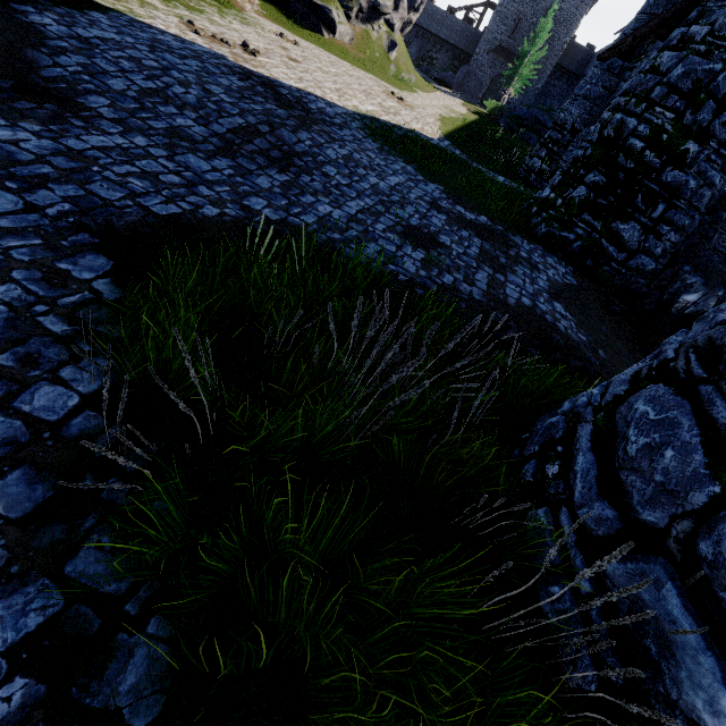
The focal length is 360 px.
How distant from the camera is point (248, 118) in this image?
715cm

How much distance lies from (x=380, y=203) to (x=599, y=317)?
19.0ft

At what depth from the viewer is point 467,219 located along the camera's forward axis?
365 inches

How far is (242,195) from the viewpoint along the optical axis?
539 centimetres

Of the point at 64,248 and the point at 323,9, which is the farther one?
the point at 323,9

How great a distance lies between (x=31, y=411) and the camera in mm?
2238

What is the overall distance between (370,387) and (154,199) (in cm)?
349

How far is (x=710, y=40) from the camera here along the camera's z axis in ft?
26.2

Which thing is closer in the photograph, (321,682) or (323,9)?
(321,682)

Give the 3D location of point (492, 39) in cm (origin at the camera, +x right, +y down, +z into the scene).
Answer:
(1672, -4168, 4672)

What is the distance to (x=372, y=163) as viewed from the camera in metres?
9.12

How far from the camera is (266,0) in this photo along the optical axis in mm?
19094

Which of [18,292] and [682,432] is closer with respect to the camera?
[682,432]

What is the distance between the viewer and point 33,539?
1899 mm

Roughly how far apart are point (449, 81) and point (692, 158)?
142ft

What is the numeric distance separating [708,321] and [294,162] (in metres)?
6.80

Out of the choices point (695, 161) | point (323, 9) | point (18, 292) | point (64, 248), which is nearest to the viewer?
point (18, 292)

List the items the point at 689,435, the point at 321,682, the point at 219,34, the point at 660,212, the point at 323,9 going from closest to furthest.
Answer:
the point at 321,682 → the point at 689,435 → the point at 660,212 → the point at 219,34 → the point at 323,9

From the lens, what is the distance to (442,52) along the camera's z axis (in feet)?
170

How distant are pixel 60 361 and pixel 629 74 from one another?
19625 millimetres

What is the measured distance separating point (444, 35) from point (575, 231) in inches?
2287

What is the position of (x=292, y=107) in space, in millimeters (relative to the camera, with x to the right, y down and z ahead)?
(-1746, -6298, 8938)

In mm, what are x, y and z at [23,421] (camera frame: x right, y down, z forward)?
(-2044, 351, 2184)
